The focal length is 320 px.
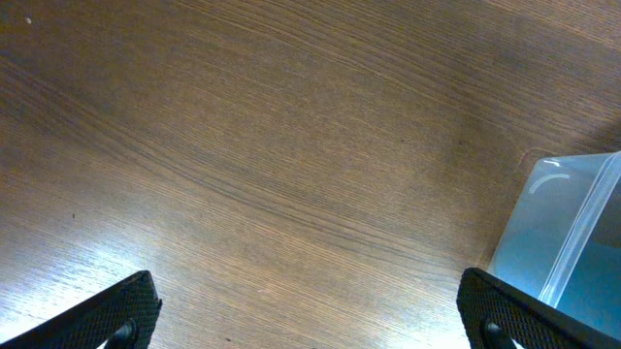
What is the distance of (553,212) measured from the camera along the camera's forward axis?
0.807ft

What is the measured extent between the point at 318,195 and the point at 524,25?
256mm

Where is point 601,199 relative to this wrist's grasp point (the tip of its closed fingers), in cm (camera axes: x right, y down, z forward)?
(18.2, -1.9, 9.9)

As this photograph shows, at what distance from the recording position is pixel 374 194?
1.033ft

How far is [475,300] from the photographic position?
86 mm

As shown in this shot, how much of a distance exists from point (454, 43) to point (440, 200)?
0.15 m

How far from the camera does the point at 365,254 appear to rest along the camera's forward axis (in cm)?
31.9

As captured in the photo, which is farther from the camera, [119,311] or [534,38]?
[534,38]

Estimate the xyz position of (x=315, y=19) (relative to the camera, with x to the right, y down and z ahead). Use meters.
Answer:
(0.005, -0.151, 0.306)

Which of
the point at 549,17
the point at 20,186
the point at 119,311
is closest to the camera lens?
the point at 119,311

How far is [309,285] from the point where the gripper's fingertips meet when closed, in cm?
24.2

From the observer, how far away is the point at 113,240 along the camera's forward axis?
0.33m

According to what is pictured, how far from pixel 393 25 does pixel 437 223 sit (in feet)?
0.65

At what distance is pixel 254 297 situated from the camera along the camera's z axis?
0.33 meters

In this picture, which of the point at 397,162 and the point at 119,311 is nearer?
the point at 119,311

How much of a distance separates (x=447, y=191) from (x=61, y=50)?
1.364 feet

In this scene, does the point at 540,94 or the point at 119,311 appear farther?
the point at 540,94

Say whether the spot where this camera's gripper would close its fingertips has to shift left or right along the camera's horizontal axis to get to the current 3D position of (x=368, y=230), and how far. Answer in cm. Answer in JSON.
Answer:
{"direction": "right", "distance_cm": 5.9}

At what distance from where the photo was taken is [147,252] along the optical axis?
0.33 metres

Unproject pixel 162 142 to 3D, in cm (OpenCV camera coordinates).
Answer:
(-15.1, -3.4, 32.0)

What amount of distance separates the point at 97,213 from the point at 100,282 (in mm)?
75

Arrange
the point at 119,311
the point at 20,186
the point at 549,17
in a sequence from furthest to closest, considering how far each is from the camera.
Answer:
the point at 20,186, the point at 549,17, the point at 119,311

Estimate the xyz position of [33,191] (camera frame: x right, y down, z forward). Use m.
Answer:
(-0.293, 0.017, 0.329)

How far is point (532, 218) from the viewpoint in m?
0.27

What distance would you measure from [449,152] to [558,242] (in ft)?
0.40

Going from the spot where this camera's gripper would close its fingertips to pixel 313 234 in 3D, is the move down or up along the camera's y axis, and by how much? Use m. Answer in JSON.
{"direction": "down", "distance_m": 0.026}

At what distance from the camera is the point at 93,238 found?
0.33 m
